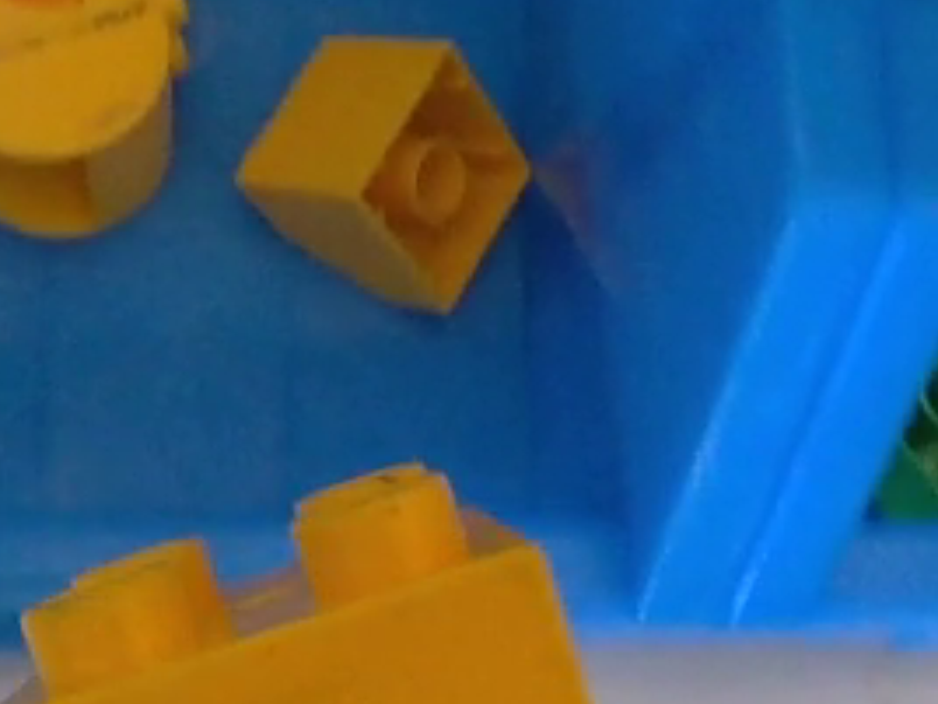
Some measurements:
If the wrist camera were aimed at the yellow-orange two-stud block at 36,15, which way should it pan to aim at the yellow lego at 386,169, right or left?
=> right
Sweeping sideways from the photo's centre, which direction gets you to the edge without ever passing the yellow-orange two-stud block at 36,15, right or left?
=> right
